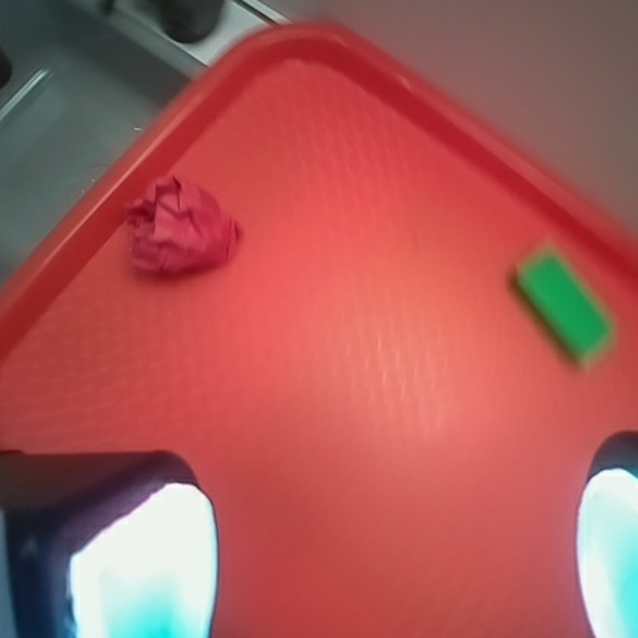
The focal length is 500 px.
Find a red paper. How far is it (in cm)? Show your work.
Location: (181, 228)
Edges: (131, 229), (232, 220)
Size in pixels = √((232 − 131)² + (229 − 220)²) = 101 px
Real size ≈ 4.6 cm
Distance = focal length × real size / size in pixels = 500 × 4.6 / 101 = 22.8 cm
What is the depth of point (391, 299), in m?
0.27
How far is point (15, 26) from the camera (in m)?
0.30
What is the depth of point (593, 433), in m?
0.27
